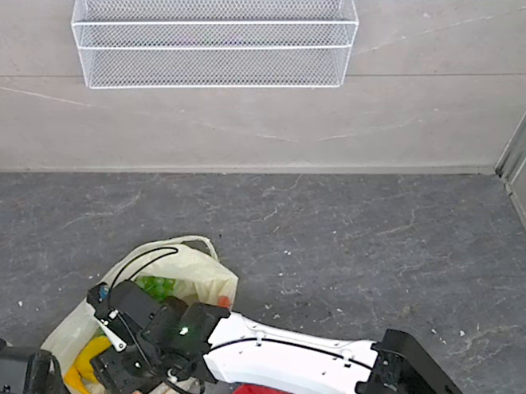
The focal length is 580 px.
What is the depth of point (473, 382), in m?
0.94
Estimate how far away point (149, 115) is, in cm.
116.1
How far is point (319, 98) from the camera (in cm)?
112.1
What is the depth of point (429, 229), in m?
1.14
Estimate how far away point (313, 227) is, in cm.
114.2
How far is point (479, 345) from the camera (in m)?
0.98
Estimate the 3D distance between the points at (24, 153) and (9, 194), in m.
0.10
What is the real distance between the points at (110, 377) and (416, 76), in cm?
77.7
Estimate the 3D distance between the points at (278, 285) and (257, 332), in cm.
45.0
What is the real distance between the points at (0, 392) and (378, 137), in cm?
89.6
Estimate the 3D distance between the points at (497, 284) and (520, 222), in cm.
23.6
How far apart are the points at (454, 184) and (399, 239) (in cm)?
20.7
